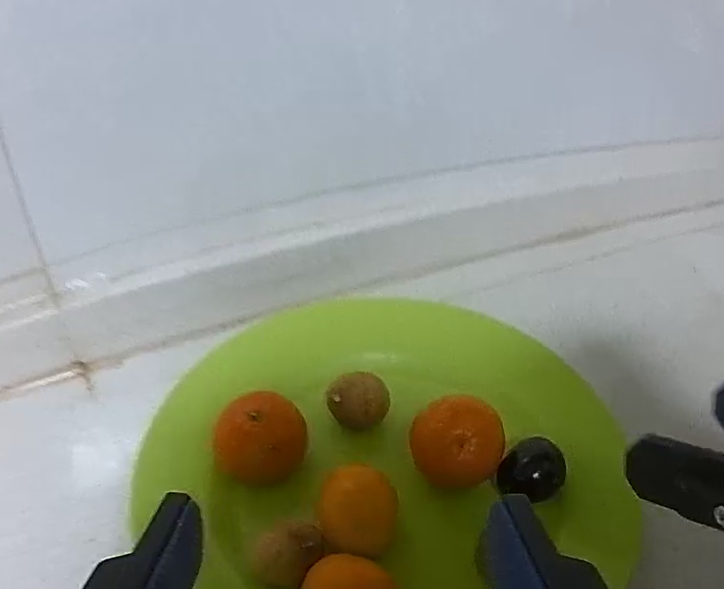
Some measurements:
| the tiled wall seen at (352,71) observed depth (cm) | 29.1 |
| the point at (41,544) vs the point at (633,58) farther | point at (633,58) |
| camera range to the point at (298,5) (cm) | 25.7 |
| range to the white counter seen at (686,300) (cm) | 36.3 |
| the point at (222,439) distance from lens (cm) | 23.2 |
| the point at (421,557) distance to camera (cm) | 21.8 |
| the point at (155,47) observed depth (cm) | 24.1 |
